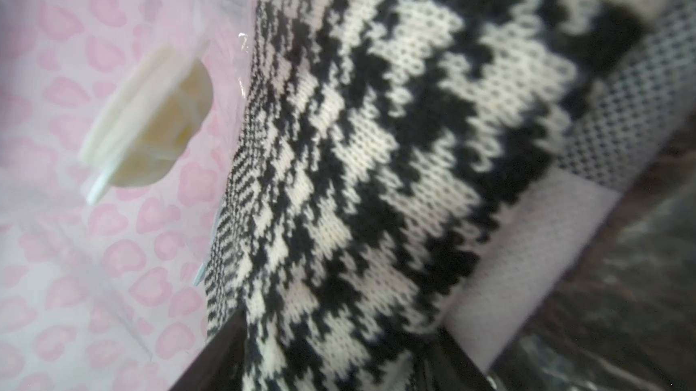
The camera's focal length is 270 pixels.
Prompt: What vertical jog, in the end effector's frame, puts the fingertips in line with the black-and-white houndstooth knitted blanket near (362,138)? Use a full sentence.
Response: In the gripper's own frame, the vertical correction needed to align with the black-and-white houndstooth knitted blanket near (362,138) is 6.3 centimeters up.

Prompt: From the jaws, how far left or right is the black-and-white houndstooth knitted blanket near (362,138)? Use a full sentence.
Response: The left/right displacement of the black-and-white houndstooth knitted blanket near (362,138) relative to the tool tip is 0.9 centimeters right.

